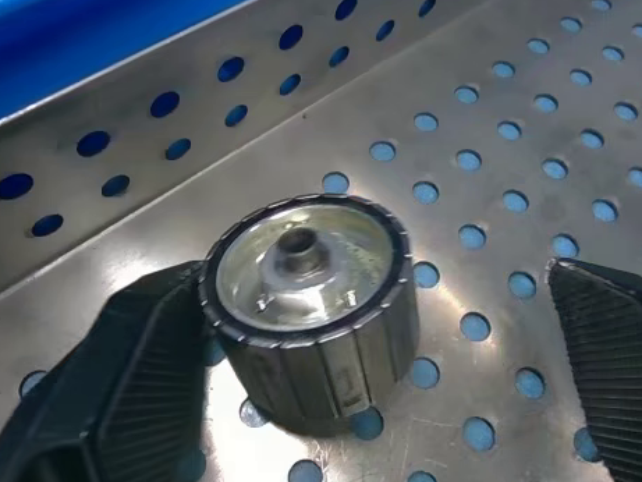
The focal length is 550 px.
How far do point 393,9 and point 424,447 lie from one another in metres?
0.102

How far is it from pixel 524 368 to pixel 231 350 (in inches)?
2.56

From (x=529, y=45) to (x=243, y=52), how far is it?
93 millimetres

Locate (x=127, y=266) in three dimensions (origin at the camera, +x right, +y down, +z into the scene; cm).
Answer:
(-4.2, 0.6, 12.0)

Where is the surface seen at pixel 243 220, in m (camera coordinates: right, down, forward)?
(-0.014, -0.004, 0.096)

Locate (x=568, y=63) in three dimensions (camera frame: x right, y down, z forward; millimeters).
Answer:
(72, -52, 158)

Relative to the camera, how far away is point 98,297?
117 millimetres

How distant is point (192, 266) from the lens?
9.8 cm

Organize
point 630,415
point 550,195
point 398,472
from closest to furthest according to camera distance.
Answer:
point 630,415 → point 398,472 → point 550,195

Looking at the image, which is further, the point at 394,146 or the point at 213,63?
the point at 394,146

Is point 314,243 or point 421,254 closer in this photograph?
point 314,243

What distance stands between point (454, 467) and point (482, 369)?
0.80 inches

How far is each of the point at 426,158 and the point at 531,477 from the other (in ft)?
0.246

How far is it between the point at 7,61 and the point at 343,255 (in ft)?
0.201

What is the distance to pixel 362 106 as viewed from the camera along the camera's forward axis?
0.144m

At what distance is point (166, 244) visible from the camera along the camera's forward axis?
0.403 ft

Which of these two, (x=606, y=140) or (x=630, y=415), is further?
(x=606, y=140)

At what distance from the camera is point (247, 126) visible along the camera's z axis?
0.130m

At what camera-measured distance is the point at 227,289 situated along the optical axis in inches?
3.43

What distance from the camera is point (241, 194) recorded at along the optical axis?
129 mm

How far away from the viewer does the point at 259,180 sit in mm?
131

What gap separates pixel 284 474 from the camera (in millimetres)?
105

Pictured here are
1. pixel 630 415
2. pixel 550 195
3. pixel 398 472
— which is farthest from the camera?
pixel 550 195
